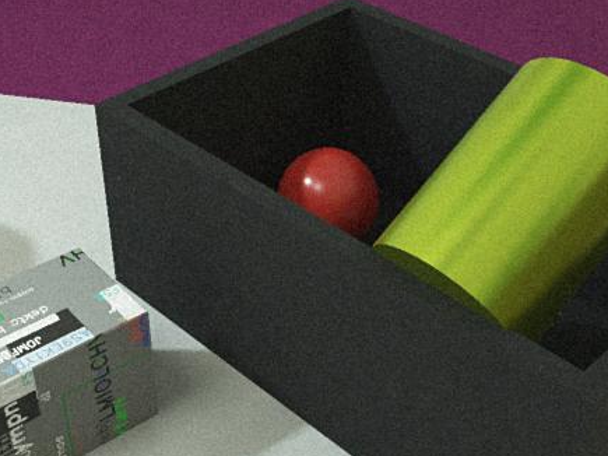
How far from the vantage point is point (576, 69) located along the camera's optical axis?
0.410 m

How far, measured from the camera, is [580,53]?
2.265 meters

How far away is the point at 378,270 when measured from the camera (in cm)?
41.1

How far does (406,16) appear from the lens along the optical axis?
240.4 centimetres

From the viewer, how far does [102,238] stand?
0.620 meters

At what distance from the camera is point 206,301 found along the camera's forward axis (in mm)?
520

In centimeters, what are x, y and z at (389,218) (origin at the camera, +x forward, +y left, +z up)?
(64.1, -5.5, 0.6)

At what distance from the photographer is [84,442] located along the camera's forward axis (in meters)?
0.471

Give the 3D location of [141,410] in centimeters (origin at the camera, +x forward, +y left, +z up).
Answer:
(48.9, 8.3, -9.3)

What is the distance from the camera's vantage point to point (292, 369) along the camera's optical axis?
0.488 m

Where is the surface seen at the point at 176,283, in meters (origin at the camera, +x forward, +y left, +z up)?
(0.535, 0.070, -0.030)

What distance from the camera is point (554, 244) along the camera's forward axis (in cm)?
38.9

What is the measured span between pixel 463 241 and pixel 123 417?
20.2 centimetres
